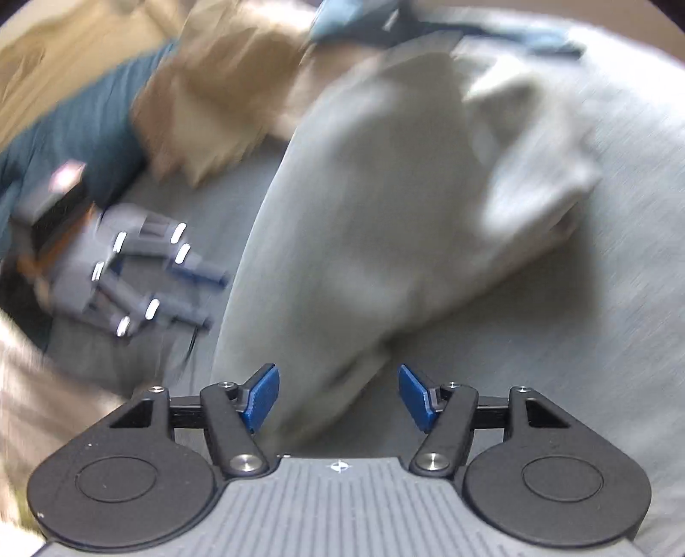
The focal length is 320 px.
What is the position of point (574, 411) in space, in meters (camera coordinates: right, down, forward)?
(0.192, 0.097, 0.198)

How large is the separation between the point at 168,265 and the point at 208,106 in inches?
17.43

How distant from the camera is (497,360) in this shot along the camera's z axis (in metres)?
0.244

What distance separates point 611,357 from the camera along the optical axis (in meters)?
0.198

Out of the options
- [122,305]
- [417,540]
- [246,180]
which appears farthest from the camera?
[246,180]

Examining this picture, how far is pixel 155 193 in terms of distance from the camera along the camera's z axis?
61.0 centimetres

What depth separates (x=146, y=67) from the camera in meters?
0.653

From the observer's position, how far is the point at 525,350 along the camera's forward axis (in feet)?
0.776

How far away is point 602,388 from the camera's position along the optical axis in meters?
0.194

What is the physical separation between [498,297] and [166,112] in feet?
2.501

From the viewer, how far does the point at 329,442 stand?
10.60 inches

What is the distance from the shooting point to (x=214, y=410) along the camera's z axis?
0.080 metres

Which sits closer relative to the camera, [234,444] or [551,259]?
[234,444]

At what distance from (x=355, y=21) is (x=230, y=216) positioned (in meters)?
0.380

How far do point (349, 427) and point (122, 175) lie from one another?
2.636ft

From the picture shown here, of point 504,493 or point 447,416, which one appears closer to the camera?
point 504,493

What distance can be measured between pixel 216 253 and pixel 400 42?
1.483ft

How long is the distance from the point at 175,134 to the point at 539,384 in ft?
2.317

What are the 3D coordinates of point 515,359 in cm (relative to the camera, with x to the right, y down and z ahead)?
(14.7, 5.5, 23.8)

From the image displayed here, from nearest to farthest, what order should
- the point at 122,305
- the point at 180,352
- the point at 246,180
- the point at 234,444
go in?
the point at 234,444 < the point at 122,305 < the point at 180,352 < the point at 246,180

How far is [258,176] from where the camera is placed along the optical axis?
18.30 inches

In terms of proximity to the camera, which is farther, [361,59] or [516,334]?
[361,59]

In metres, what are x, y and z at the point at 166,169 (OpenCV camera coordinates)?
(-0.395, -0.283, 0.607)
